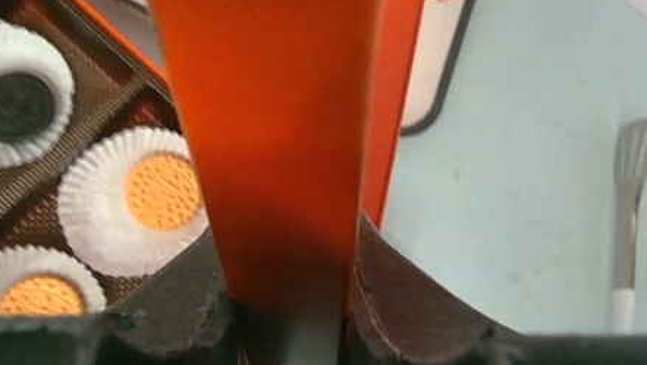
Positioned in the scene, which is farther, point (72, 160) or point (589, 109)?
point (589, 109)

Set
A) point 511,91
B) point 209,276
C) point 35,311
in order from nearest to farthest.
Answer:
1. point 209,276
2. point 35,311
3. point 511,91

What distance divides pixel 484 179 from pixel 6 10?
36.3cm

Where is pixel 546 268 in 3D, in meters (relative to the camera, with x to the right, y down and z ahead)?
(0.171, 0.066, 0.501)

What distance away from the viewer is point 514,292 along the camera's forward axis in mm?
486

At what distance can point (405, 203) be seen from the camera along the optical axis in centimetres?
47.2

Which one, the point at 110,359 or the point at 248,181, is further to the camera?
the point at 248,181

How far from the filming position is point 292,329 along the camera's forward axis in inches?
3.78

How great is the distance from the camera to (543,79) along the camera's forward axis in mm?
544

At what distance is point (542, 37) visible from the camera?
1.823 ft

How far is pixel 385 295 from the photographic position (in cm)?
8.7

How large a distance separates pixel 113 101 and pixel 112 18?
2.93 inches

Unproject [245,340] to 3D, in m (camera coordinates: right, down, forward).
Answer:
(-0.010, 0.019, 0.080)

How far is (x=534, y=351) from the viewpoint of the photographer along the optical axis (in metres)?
0.034

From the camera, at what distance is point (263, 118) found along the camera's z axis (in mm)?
63

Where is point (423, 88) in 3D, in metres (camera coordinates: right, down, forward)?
(0.077, -0.074, 0.492)

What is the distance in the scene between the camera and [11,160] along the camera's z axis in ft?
1.221

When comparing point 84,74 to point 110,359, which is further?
point 84,74

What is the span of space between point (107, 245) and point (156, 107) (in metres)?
0.091

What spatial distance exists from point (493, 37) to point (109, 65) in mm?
319

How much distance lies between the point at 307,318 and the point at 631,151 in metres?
0.534

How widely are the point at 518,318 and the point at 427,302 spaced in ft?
1.400

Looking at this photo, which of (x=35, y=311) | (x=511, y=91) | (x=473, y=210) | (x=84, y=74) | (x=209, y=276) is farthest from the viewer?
(x=511, y=91)
